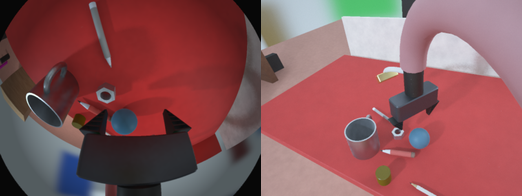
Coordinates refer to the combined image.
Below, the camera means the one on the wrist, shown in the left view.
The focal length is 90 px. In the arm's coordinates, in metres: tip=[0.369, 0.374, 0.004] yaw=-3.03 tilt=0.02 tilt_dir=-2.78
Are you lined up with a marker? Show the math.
Marker: pixel (93, 109)
Spot straight below the gripper: (134, 95)
Error right in the picture: about -0.090 m
Error up in the picture: about -0.031 m
Picture right, in the arm's axes = (cos(yaw), sin(yaw)) = (cos(-3.03), sin(-3.03)) = (-0.994, -0.111)
Picture up, in the arm's axes = (-sin(yaw), cos(yaw)) = (0.111, -0.994)
Move = error right * picture right + error up * picture up = -0.090 * (-0.994, -0.111) + (-0.031) * (0.111, -0.994) = (0.086, 0.041) m
Target = tip + move = (0.369, 0.374) + (0.086, 0.041) = (0.455, 0.415) m
Distance to move = sqrt(0.086^2 + 0.041^2) = 0.095 m
Lined up (within 0.02 m)? 0.095 >= 0.02, so no
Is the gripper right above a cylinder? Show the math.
Cylinder: pixel (78, 120)
Spot straight below the gripper: (134, 95)
Error right in the picture: about -0.143 m
Error up in the picture: about -0.063 m
Picture right, in the arm's axes = (cos(yaw), sin(yaw)) = (cos(-3.03), sin(-3.03)) = (-0.994, -0.111)
Picture up, in the arm's axes = (-sin(yaw), cos(yaw)) = (0.111, -0.994)
Move = error right * picture right + error up * picture up = -0.143 * (-0.994, -0.111) + (-0.063) * (0.111, -0.994) = (0.135, 0.078) m
Target = tip + move = (0.369, 0.374) + (0.135, 0.078) = (0.504, 0.452) m
Distance to move = sqrt(0.135^2 + 0.078^2) = 0.156 m
Lined up (within 0.02 m)? 0.156 >= 0.02, so no
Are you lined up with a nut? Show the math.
Nut: pixel (104, 96)
Spot straight below the gripper: (134, 95)
Error right in the picture: about -0.058 m
Error up in the picture: about 0.005 m
Picture right, in the arm's axes = (cos(yaw), sin(yaw)) = (cos(-3.03), sin(-3.03)) = (-0.994, -0.111)
Picture up, in the arm's axes = (-sin(yaw), cos(yaw)) = (0.111, -0.994)
Move = error right * picture right + error up * picture up = -0.058 * (-0.994, -0.111) + 0.005 * (0.111, -0.994) = (0.058, 0.001) m
Target = tip + move = (0.369, 0.374) + (0.058, 0.001) = (0.427, 0.375) m
Distance to move = sqrt(0.058^2 + 0.001^2) = 0.058 m
Lined up (within 0.02 m)? 0.058 >= 0.02, so no
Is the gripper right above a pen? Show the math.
Pen: pixel (100, 31)
Spot straight below the gripper: (134, 95)
Error right in the picture: about -0.049 m
Error up in the picture: about 0.118 m
Picture right, in the arm's axes = (cos(yaw), sin(yaw)) = (cos(-3.03), sin(-3.03)) = (-0.994, -0.111)
Picture up, in the arm's axes = (-sin(yaw), cos(yaw)) = (0.111, -0.994)
Move = error right * picture right + error up * picture up = -0.049 * (-0.994, -0.111) + 0.118 * (0.111, -0.994) = (0.062, -0.112) m
Target = tip + move = (0.369, 0.374) + (0.062, -0.112) = (0.431, 0.262) m
Distance to move = sqrt(0.062^2 + (-0.112)^2) = 0.128 m
Lined up (within 0.02 m)? 0.128 >= 0.02, so no
